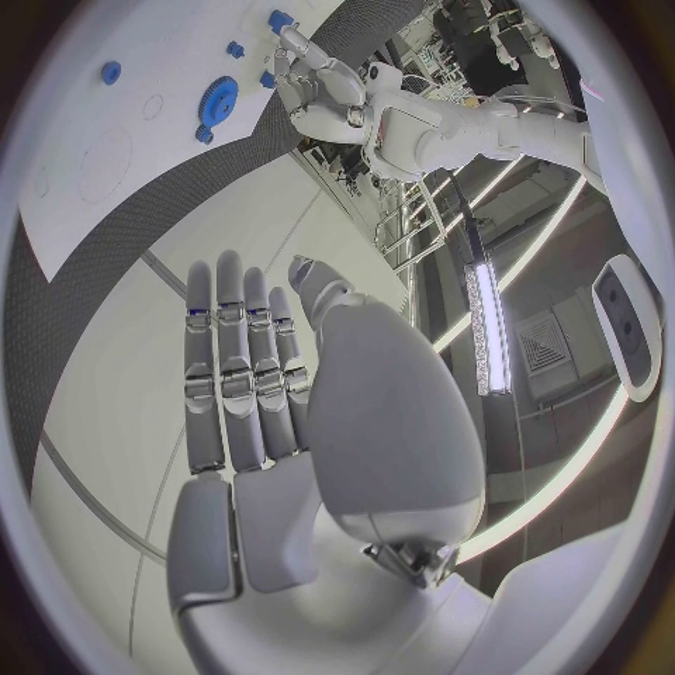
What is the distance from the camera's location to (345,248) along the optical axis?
136.9 centimetres

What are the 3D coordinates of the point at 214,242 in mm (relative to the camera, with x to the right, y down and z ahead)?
(-687, -450, 942)

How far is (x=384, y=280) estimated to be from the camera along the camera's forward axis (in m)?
1.456

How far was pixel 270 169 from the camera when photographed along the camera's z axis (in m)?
1.046

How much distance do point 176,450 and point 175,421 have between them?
0.544ft

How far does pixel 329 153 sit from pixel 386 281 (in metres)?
1.226

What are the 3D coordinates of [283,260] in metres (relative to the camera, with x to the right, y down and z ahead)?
(-0.342, -0.441, 1.289)

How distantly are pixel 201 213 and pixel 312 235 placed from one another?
764mm

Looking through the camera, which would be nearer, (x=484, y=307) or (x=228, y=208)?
(x=484, y=307)

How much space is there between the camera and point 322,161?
1.613 m

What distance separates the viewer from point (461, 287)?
219.9cm

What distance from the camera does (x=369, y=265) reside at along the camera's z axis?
1416 mm

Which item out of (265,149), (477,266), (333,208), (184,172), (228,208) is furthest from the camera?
(333,208)

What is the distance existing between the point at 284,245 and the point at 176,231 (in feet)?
2.359

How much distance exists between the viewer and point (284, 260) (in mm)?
1291

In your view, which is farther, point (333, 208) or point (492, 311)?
point (333, 208)

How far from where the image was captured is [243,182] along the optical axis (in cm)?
97.8

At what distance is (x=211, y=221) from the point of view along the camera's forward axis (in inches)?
35.77

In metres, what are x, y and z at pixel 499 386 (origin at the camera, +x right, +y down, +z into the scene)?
(0.505, 0.115, 0.432)

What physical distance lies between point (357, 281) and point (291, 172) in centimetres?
81.0

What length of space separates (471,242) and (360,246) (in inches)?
36.20

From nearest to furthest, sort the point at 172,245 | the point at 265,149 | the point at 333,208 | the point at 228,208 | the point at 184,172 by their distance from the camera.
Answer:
1. the point at 184,172
2. the point at 265,149
3. the point at 172,245
4. the point at 228,208
5. the point at 333,208
